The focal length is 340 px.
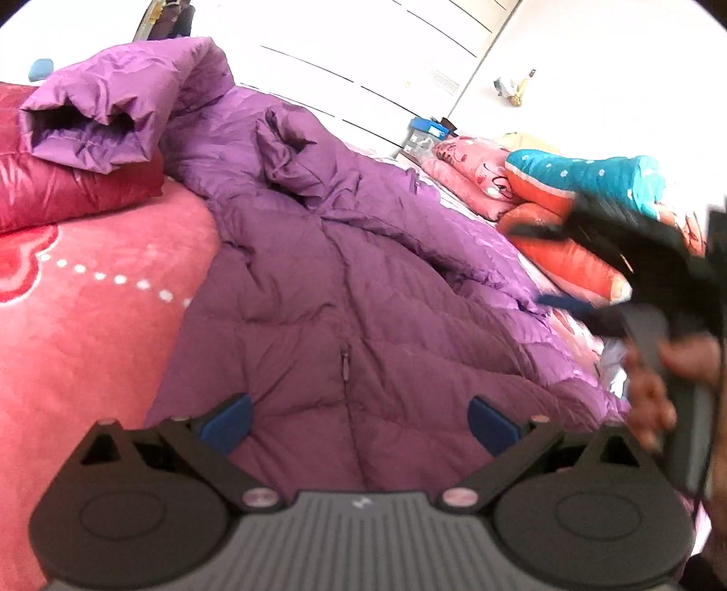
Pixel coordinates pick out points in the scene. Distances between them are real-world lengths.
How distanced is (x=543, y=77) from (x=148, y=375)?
8.036 ft

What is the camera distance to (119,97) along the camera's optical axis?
130 millimetres

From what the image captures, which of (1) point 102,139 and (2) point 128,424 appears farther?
(1) point 102,139

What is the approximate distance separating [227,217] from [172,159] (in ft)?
0.43

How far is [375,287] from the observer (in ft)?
0.78

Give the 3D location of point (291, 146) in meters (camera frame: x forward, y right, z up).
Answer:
(0.282, -0.062, 0.162)

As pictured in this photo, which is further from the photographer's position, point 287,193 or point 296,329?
point 287,193

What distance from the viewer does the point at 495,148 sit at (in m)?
1.22

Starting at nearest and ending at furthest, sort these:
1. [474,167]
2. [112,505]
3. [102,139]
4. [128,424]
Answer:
[112,505]
[128,424]
[102,139]
[474,167]

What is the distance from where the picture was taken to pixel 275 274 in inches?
7.83

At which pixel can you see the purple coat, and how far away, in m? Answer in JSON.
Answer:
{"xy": [346, 291], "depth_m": 0.227}

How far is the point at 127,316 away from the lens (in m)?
0.15

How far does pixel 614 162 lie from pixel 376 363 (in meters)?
0.88

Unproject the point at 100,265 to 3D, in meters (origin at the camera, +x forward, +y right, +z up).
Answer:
(0.163, -0.159, 0.035)

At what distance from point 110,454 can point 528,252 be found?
1.09m

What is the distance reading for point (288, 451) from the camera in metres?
0.12

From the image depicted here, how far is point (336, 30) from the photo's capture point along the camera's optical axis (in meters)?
1.67

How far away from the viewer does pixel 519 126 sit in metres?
1.70

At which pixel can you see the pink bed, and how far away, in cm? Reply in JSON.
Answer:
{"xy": [91, 328], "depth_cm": 13.4}
